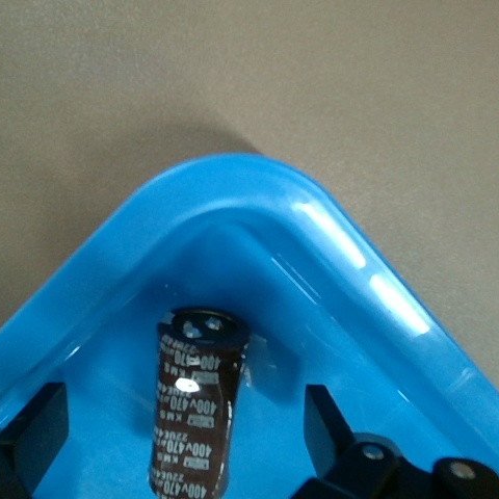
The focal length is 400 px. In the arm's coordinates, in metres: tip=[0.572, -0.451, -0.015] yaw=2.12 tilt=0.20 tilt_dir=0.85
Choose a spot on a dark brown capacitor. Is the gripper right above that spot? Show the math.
Dark brown capacitor: at (195, 411)
Where the gripper would land: (185, 406)
Offset right in the picture ≈ 0.003 m
Offset up in the picture ≈ 0.025 m
Picture right, in the arm's axes = (cos(yaw), sin(yaw)) = (cos(2.12), sin(2.12)) = (-0.522, 0.853)
Picture up, in the arm's axes = (-sin(yaw), cos(yaw)) = (-0.853, -0.522)
Move = offset right · picture right + offset up · picture up = 0.003 · (-0.522, 0.853) + 0.025 · (-0.853, -0.522) = (-0.023, -0.010) m
Goal = tip + move = (0.572, -0.451) + (-0.023, -0.010) = (0.549, -0.461) m
Distance to move = √((-0.023)² + (-0.010)²) = 0.025 m
Lined up (within 0.02 m)? 0.025 ≥ 0.02, so no
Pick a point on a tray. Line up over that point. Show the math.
Tray: at (290, 197)
Where the gripper would land: (185, 406)
Offset right in the picture ≈ 0.028 m
Offset up in the picture ≈ 0.090 m
Picture right, in the arm's axes = (cos(yaw), sin(yaw)) = (cos(2.12), sin(2.12)) = (-0.522, 0.853)
Picture up, in the arm's axes = (-sin(yaw), cos(yaw)) = (-0.853, -0.522)
Move = offset right · picture right + offset up · picture up = 0.028 · (-0.522, 0.853) + 0.090 · (-0.853, -0.522) = (-0.091, -0.023) m
Goal = tip + move = (0.572, -0.451) + (-0.091, -0.023) = (0.481, -0.474) m
Distance to move = √((-0.091)² + (-0.023)²) = 0.094 m
Lined up before the move (within 0.02 m)? 0.094 ≥ 0.02, so no
